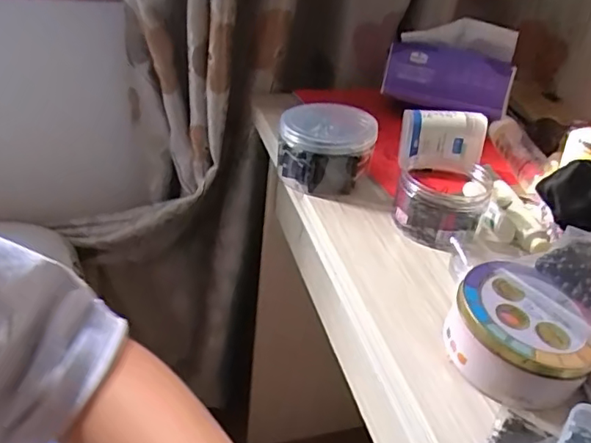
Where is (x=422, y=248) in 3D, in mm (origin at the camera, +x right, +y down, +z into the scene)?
(113, 24, 481)

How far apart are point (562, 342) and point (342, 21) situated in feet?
2.145

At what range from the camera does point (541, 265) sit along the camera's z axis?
0.387m

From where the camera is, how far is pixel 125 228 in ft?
2.674

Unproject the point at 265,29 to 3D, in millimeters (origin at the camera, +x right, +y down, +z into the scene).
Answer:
(-41, -262, 746)

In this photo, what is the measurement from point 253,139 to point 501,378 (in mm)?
507

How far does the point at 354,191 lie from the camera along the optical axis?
547 mm

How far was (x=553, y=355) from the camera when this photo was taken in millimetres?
325

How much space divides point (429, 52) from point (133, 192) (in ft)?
1.730

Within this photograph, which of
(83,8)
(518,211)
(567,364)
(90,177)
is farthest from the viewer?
(90,177)

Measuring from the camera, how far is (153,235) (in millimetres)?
809

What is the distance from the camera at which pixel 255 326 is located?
92.0cm

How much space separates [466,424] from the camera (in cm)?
33.3

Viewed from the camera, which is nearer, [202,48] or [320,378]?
[202,48]

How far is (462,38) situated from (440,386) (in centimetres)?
46.7

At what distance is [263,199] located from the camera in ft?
2.626

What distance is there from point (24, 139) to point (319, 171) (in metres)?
0.653

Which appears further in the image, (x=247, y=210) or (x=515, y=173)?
(x=247, y=210)

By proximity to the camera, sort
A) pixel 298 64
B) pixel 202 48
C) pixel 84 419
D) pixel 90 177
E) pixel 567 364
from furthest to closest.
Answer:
pixel 298 64, pixel 90 177, pixel 202 48, pixel 567 364, pixel 84 419

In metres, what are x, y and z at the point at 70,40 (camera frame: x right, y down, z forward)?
(-0.347, -0.280, 0.852)

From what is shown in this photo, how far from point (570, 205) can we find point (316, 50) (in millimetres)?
619

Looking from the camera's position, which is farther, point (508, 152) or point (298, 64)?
point (298, 64)

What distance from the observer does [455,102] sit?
0.643 metres
